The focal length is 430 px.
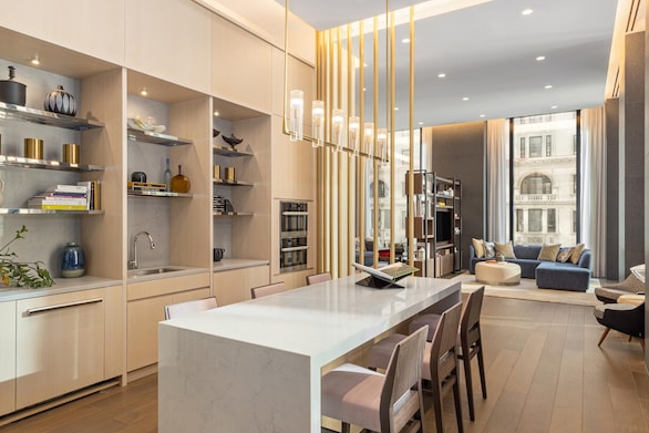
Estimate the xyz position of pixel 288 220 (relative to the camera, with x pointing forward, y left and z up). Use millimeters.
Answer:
(5109, 432, -54)

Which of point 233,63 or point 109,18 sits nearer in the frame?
point 109,18

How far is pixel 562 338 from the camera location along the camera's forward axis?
4686mm

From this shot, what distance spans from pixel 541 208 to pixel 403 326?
820 cm

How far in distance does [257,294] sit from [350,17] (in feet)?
10.8

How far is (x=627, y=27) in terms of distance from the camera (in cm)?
569

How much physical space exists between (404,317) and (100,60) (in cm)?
286

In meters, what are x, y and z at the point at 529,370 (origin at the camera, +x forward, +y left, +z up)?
(3.67, -1.77, -1.32)

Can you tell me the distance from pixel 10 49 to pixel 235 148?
235cm

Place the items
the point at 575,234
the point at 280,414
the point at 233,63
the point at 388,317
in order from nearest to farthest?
the point at 280,414 < the point at 388,317 < the point at 233,63 < the point at 575,234

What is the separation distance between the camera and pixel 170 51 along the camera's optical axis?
3716mm

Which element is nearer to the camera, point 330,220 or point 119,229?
point 119,229

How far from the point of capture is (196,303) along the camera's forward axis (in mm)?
2585

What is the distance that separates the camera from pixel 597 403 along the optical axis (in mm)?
3017

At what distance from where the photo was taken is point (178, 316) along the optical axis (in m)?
2.38

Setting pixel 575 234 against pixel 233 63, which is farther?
pixel 575 234

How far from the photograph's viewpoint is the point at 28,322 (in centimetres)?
273

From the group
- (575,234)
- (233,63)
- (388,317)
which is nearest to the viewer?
(388,317)

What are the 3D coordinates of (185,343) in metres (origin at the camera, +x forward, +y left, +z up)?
(1.90, 0.62, -0.57)

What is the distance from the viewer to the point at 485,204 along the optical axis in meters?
10.6

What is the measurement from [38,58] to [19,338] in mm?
1998

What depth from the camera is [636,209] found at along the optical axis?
6.09 meters

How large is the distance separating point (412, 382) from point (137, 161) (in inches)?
133
